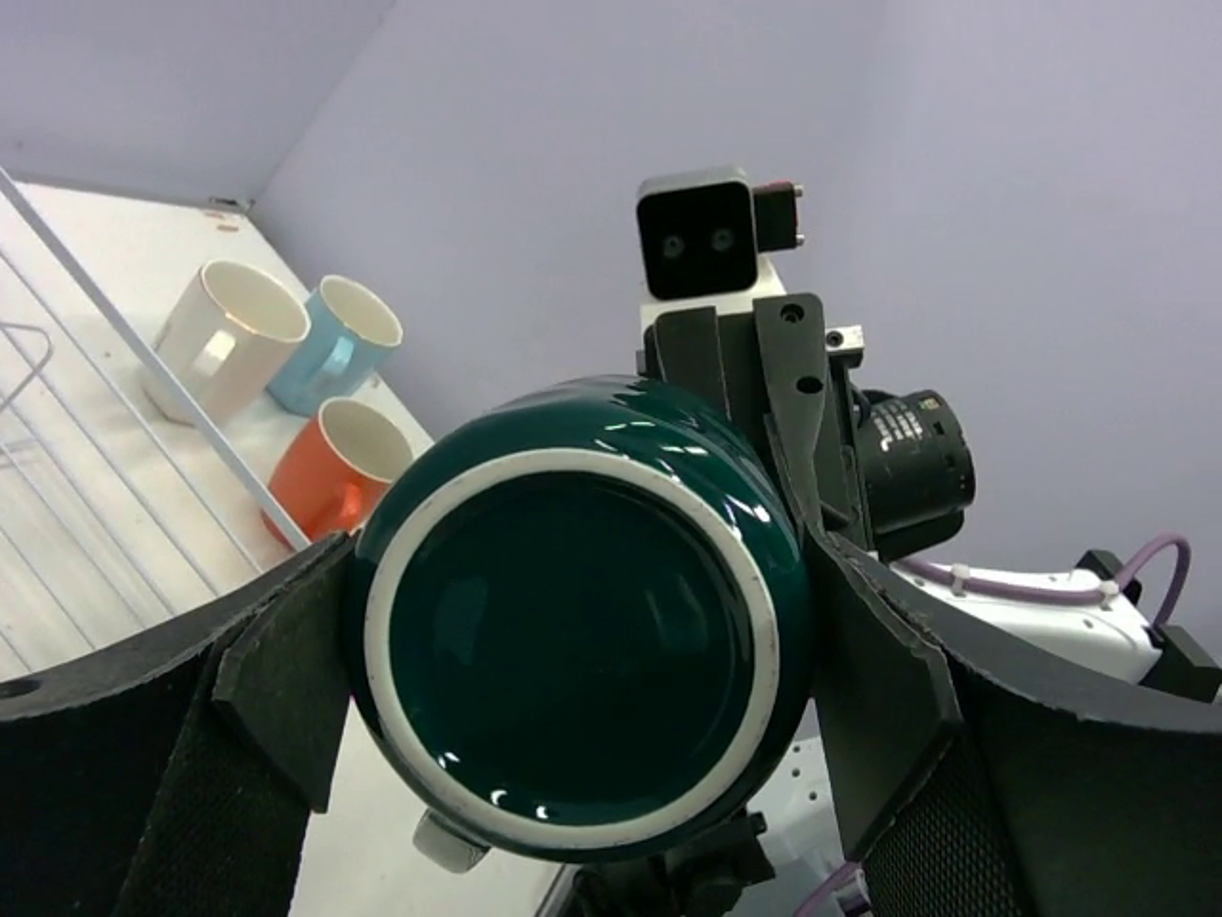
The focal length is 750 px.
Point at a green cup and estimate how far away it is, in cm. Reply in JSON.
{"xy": [579, 625], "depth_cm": 11.7}
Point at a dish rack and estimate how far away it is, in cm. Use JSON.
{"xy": [100, 562], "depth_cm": 44.4}
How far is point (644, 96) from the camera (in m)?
0.731
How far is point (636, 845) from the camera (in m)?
0.119
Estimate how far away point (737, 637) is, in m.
0.114
